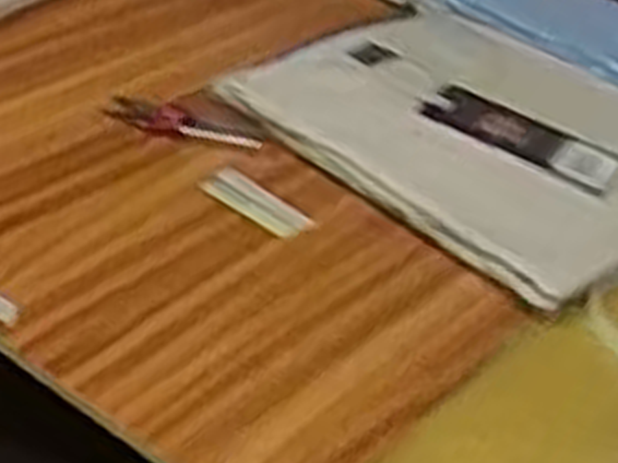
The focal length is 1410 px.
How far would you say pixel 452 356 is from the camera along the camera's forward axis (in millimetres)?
679

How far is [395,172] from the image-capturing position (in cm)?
77.5

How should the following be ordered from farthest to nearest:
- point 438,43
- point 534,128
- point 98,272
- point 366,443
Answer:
1. point 438,43
2. point 534,128
3. point 98,272
4. point 366,443

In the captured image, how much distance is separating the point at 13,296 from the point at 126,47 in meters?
0.274

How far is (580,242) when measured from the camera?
2.475 ft

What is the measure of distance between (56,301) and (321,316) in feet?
0.427

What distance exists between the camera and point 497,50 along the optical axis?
92.0cm

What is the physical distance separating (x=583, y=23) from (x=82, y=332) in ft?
1.441

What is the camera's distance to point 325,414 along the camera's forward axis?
641 mm

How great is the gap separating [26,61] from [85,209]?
0.549 ft

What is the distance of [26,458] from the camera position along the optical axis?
5.493ft

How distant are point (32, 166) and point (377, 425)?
0.271 m

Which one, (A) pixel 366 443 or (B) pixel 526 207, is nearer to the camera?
(A) pixel 366 443

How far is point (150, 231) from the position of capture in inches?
29.88

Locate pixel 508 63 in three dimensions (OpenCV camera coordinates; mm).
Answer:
(126, -106, 895)

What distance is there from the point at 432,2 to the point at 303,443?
0.443 metres

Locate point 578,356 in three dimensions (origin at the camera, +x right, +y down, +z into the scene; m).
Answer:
(0.135, 0.063, 0.701)

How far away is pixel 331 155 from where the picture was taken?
0.795m

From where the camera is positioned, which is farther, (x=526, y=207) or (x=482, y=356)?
(x=526, y=207)

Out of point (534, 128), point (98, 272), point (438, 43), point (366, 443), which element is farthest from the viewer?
point (438, 43)

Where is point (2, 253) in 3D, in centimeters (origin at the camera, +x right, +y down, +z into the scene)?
(-15.5, 1.1, 71.9)

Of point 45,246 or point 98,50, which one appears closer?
point 45,246

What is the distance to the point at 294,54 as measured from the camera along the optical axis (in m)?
0.882
